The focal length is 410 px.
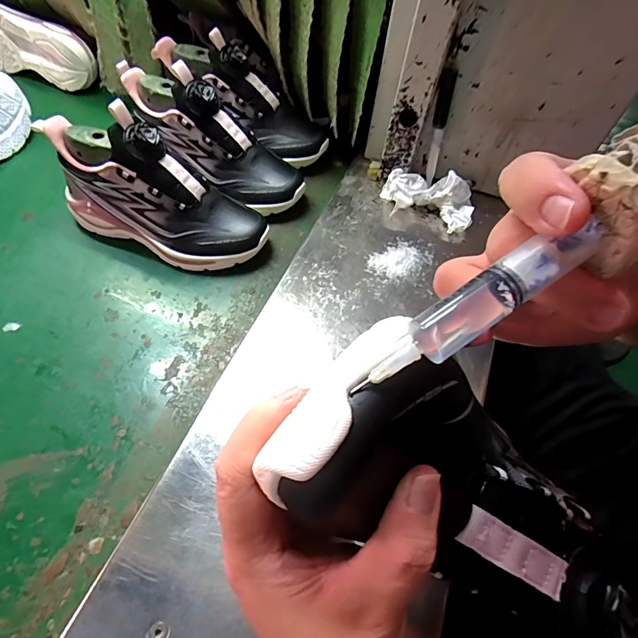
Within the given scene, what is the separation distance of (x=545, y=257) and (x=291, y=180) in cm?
44.8

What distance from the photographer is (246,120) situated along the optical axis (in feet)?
1.905

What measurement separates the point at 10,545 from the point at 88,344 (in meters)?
0.188

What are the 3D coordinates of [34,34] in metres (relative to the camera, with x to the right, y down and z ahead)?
(-0.459, -0.459, 0.647)

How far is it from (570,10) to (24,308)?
24.83 inches

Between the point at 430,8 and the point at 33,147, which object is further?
the point at 33,147

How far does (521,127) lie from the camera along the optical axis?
497 mm

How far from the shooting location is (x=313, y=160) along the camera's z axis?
0.598 m

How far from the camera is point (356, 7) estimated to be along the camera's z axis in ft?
1.578

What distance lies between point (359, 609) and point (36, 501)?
321 mm

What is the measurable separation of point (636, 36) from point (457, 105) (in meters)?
0.170

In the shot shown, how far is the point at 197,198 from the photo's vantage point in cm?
46.8

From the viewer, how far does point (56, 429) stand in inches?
14.76

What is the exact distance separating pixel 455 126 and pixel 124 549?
565 millimetres

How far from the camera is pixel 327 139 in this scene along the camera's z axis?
1.964ft

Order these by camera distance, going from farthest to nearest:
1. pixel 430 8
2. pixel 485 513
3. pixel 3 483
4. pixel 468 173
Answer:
1. pixel 468 173
2. pixel 430 8
3. pixel 3 483
4. pixel 485 513

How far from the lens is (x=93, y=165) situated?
455mm

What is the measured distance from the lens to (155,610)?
281 mm

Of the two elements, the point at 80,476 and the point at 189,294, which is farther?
the point at 189,294

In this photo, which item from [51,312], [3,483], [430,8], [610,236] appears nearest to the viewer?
[610,236]

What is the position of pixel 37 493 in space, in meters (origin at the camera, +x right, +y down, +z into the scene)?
(-0.240, 0.148, 0.343)

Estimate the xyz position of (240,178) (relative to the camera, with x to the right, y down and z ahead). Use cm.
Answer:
(-10.3, -18.3, 53.1)

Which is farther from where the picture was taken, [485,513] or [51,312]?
[51,312]
